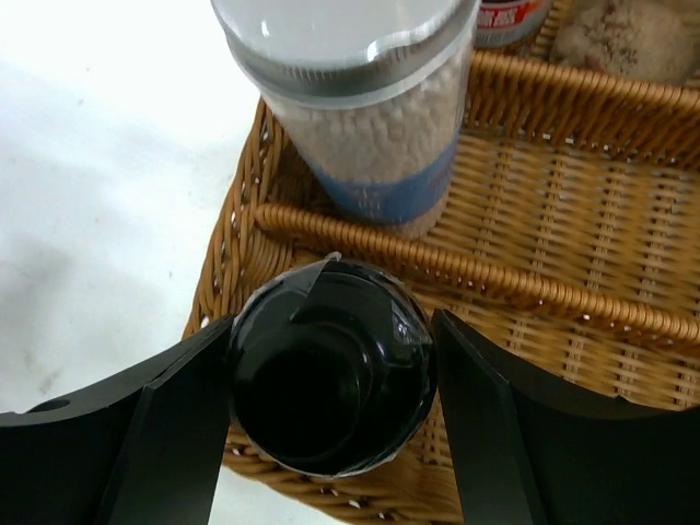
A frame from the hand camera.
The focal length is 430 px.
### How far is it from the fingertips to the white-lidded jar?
3.3 inches.

